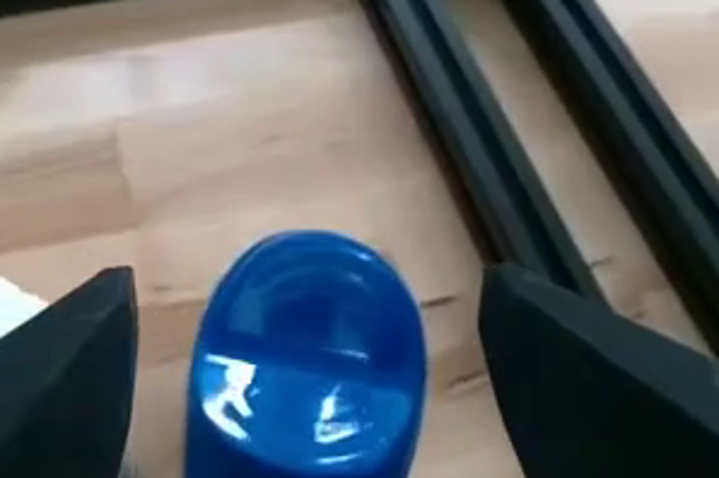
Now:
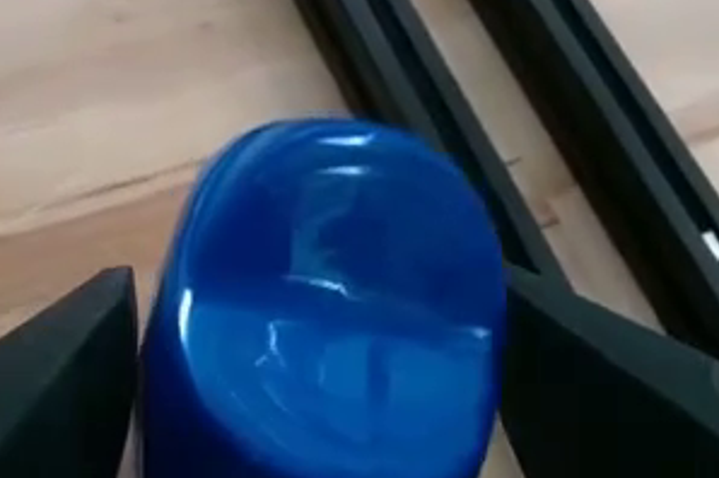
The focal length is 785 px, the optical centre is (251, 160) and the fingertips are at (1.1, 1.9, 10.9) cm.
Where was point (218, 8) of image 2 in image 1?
[352, 130]
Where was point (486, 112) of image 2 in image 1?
[574, 217]
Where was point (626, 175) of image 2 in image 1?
[704, 272]
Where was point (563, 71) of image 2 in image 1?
[651, 182]
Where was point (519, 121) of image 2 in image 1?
[615, 227]
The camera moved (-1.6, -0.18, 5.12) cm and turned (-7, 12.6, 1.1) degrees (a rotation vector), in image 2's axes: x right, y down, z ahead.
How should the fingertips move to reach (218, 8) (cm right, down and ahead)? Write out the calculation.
In image 1: (352, 130)
Lens distortion: small
With the camera's turn undone = (352, 130) rotated by (7, -12.6, -1.1) degrees = (177, 33)
Shift in x = 177 - 218 = -41 px
Pixels from centre = 177 - 251 = -74 px
Depth = (focal length * move right - pixels from centre * move ahead) / shift = (785 * (-1.6) - (-74) * 5.12) / (-41) = (-1256 - (-378.88)) / (-41) = -877.12 / (-41) = 21.4 cm
Right of the camera = (x - centre x) * depth / focal length = (218 - 251) * 21.4 / 785 = -0.9 cm
Down from the camera = (y - centre y) * depth / focal length = (8 - 160) * 21.4 / 785 = -4.1 cm
Offset = (right, down, depth) - fingertips = (-0.9, -4.1, 21.4) - (1.1, 1.9, 10.9) = (-2.0, -6.0, 10.5) cm
Between the fingers? no
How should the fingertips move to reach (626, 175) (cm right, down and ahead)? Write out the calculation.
In image 1: (704, 272)
Lens distortion: small
With the camera's turn undone = (704, 272) rotated by (7, -12.6, -1.1) degrees = (495, 163)
Shift in x = 495 - 626 = -131 px
Pixels from centre = 495 - 251 = 244 px
Depth = (focal length * move right - pixels from centre * move ahead) / shift = (785 * (-1.6) - 244 * 5.12) / (-131) = (-1256 - 1249.28) / (-131) = -2505.28 / (-131) = 19.1 cm
Right of the camera = (x - centre x) * depth / focal length = (626 - 251) * 19.1 / 785 = 9.1 cm
Down from the camera = (y - centre y) * depth / focal length = (175 - 160) * 19.1 / 785 = 0.4 cm
Offset = (right, down, depth) - fingertips = (9.1, 0.4, 19.1) - (1.1, 1.9, 10.9) = (8.0, -1.5, 8.2) cm
Between the fingers? no
